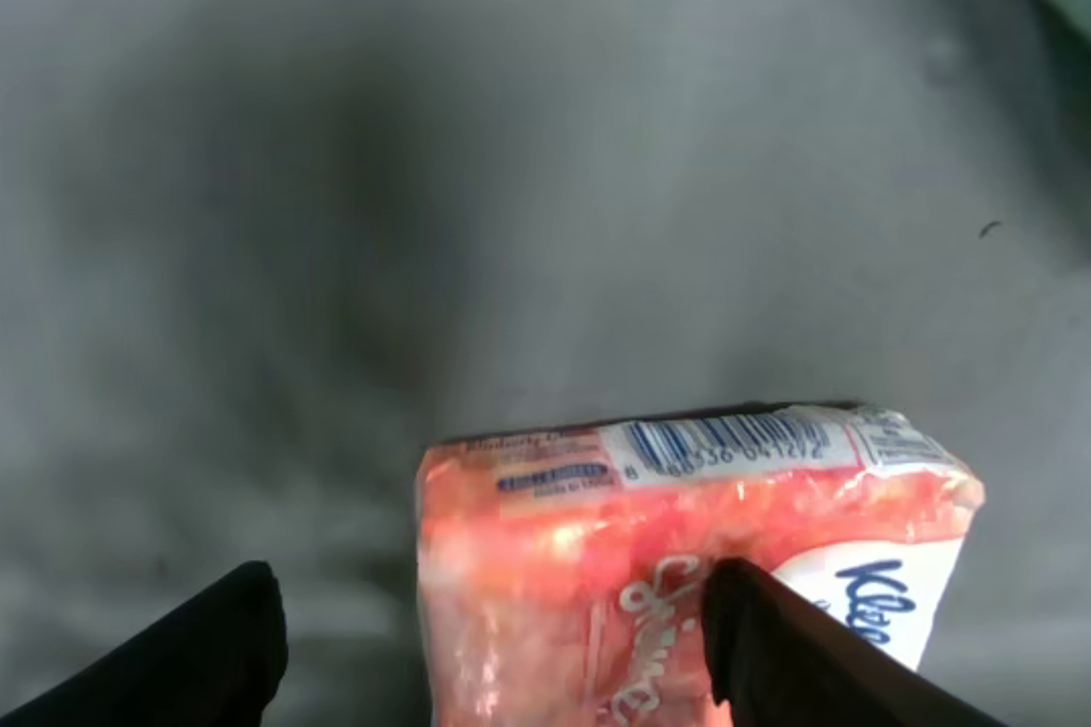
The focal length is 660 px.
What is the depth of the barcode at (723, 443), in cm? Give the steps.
True size ≈ 2.7 cm
Opposite edges: (634, 451), (830, 435)
Size in pixels = sqrt((830 - 634)^2 + (451 - 435)^2) = 197 px
Depth = focal length * true size / size in pixels = 660 * 2.7 / 197 = 9.0 cm
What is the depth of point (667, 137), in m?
0.080
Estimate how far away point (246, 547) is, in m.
0.106
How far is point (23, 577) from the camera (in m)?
0.107
